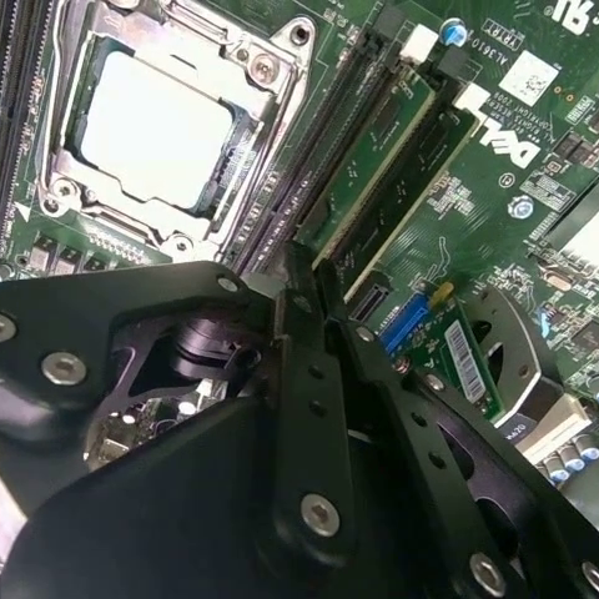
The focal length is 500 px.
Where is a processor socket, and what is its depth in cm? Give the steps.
Pixel: (181, 105)
Edges: (60, 105), (279, 146)
Span in the image = sqrt((279 - 60)^2 + (146 - 105)^2) = 223 px
Real span: about 7.4 cm
Depth = focal length * real span / span in the image = 500 * 7.4 / 223 = 16.6 cm
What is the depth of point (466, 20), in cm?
14.1
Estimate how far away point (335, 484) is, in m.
0.070
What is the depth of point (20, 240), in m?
0.198
